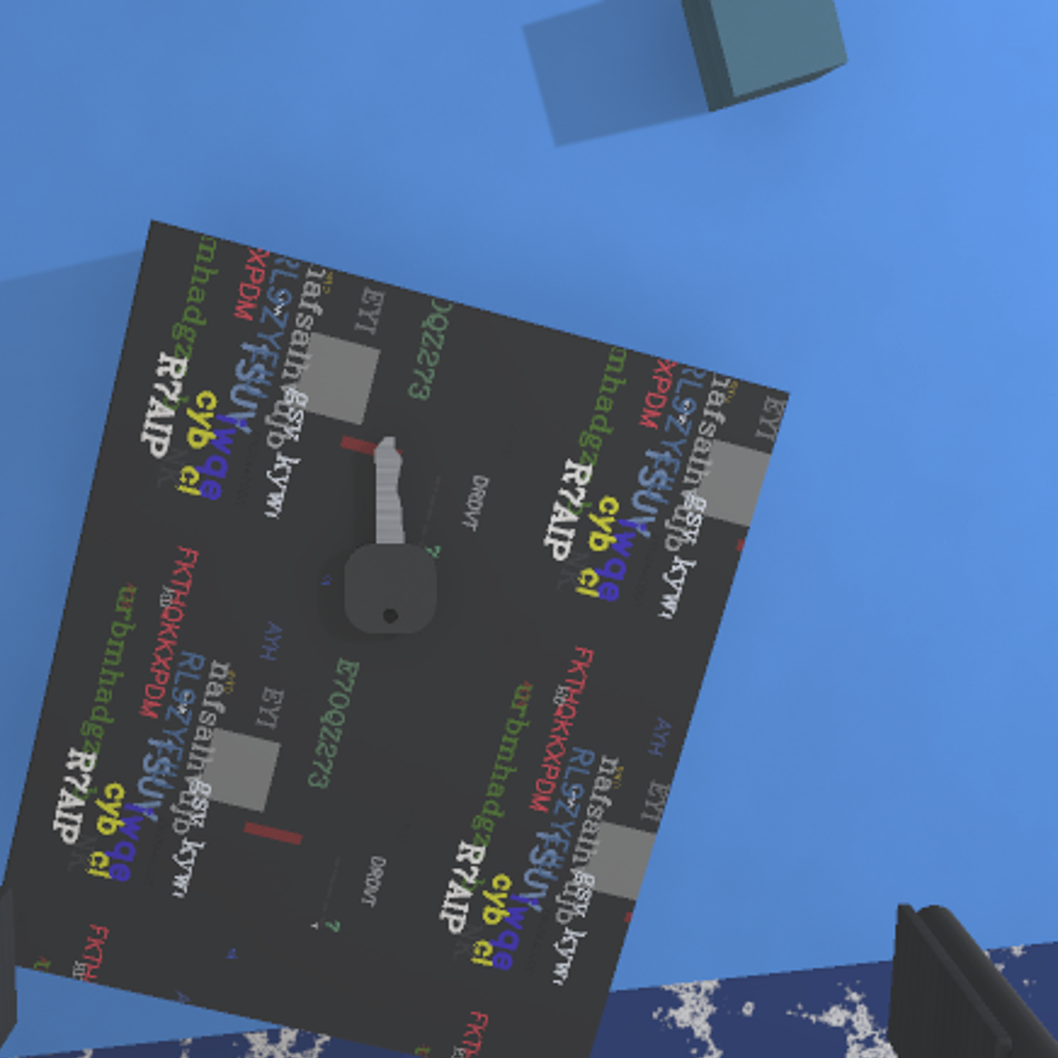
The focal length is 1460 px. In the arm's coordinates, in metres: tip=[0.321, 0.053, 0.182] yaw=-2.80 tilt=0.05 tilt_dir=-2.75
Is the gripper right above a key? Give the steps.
Key: pixel (389, 564)
Going straight down, the gripper lands at: (416, 557)
Gap right in the picture ≈ -0.007 m
Gap up in the picture ≈ -0.003 m
Picture right, in the arm's axes = (cos(yaw), sin(yaw)) = (cos(-2.80), sin(-2.80)) = (-0.942, -0.335)
Picture up, in the arm's axes = (-sin(yaw), cos(yaw)) = (0.335, -0.942)
Move = gap right × picture right + gap up × picture up = -0.007 × (-0.942, -0.335) + (-0.003) × (0.335, -0.942) = (0.006, 0.005) m
New position = tip + move = (0.321, 0.053) + (0.006, 0.005) = (0.327, 0.058) m
Length of the move = √(0.006² + 0.005²) = 0.008 m
Lined up (within 0.02 m)? 0.008 < 0.02, so yes
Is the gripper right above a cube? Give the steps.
Cube: pixel (760, 47)
Going straight down, the gripper lands at: (416, 557)
Gap right in the picture ≈ 0.099 m
Gap up in the picture ≈ 0.141 m
Picture right, in the arm's axes = (cos(yaw), sin(yaw)) = (cos(-2.80), sin(-2.80)) = (-0.942, -0.335)
Picture up, in the arm's axes = (-sin(yaw), cos(yaw)) = (0.335, -0.942)
Move = gap right × picture right + gap up × picture up = 0.099 × (-0.942, -0.335) + 0.141 × (0.335, -0.942) = (-0.046, -0.166) m
New position = tip + move = (0.321, 0.053) + (-0.046, -0.166) = (0.275, -0.113) m
Length of the move = √((-0.046)² + (-0.166)²) = 0.172 m
Lined up (within 0.02 m)? 0.172 ≥ 0.02, so no
